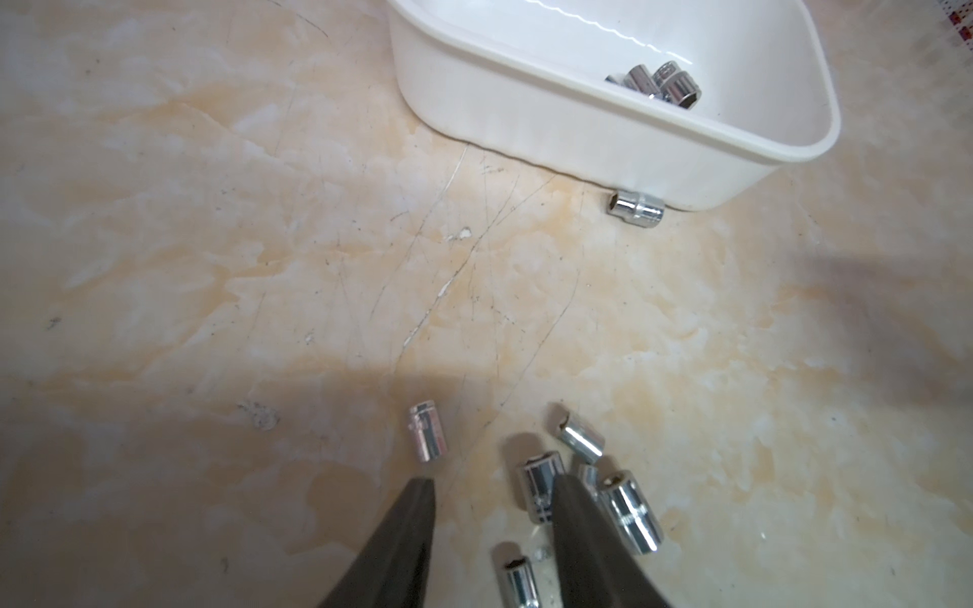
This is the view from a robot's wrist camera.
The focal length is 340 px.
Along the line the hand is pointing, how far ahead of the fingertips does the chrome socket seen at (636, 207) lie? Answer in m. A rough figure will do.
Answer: Something like 0.14 m.
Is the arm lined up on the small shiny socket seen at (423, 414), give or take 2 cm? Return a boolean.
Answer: false
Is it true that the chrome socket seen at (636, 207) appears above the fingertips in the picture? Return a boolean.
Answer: True.
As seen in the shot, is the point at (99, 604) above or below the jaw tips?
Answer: In the shot, the point at (99, 604) is below the jaw tips.
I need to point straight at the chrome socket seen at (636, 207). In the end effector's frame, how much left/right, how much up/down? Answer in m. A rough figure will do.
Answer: You'd move 0.08 m right and 0.04 m up.
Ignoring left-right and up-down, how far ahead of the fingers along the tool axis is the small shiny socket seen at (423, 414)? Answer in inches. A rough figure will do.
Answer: That'd be 2 in.
